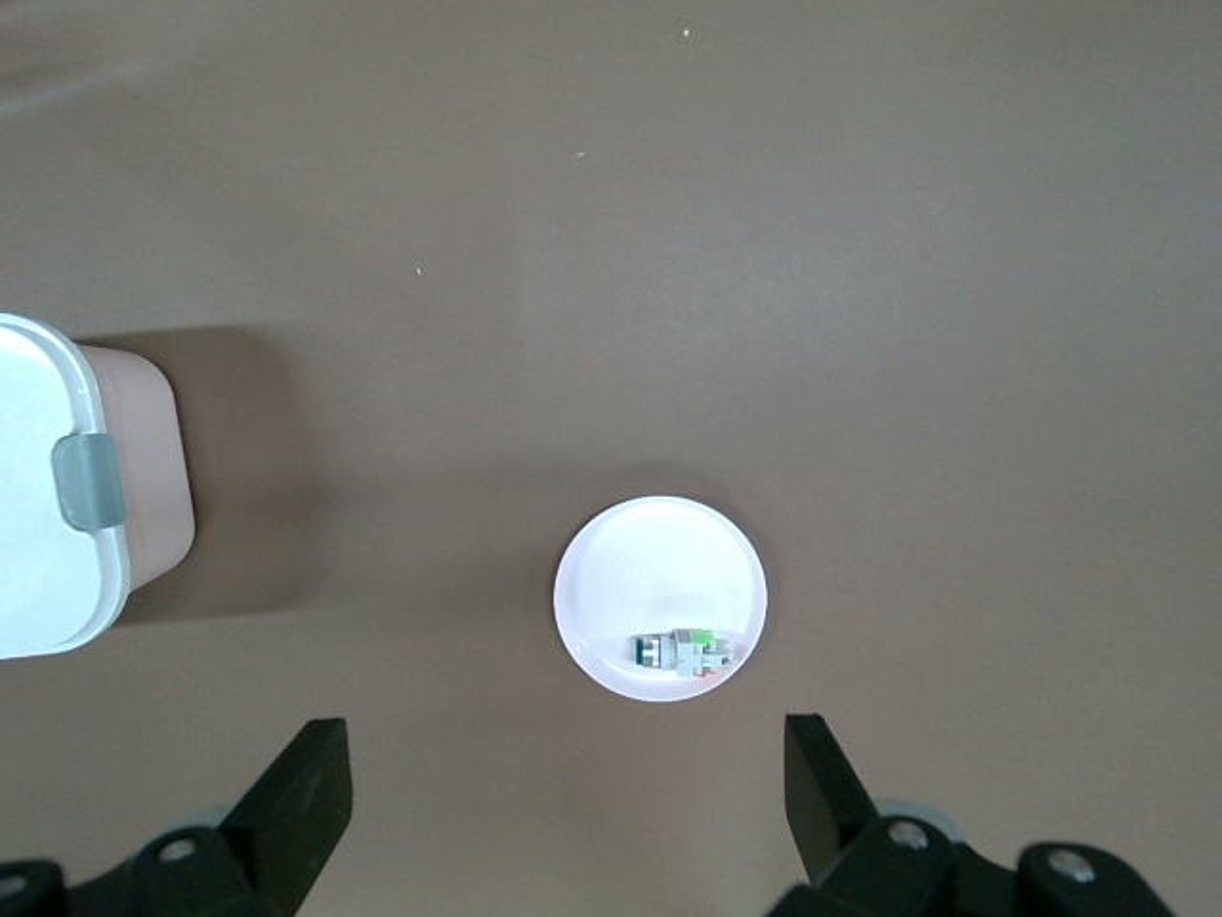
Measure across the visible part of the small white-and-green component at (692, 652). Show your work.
Real size ≈ 8.4 cm
Edges: (636, 652), (732, 652)
Size in the image = 732 - 636 = 96 px
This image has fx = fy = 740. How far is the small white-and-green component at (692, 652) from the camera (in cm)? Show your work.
Depth = focal length · real size / size in the image = 740 · 8.4 / 96 = 64.8 cm
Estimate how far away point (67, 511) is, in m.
0.50
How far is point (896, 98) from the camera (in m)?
0.60
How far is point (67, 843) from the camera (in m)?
0.70
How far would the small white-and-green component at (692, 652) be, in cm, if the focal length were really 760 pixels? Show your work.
Depth = focal length · real size / size in the image = 760 · 8.4 / 96 = 66.5 cm
